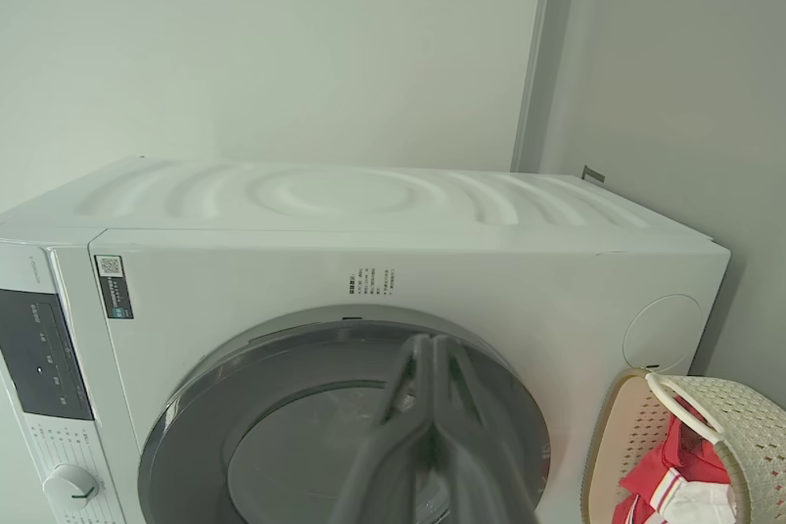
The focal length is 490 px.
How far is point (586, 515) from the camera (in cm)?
56.9
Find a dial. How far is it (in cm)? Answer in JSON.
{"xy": [71, 487], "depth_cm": 43.8}
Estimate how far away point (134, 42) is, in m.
0.74
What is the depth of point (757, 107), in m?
0.48
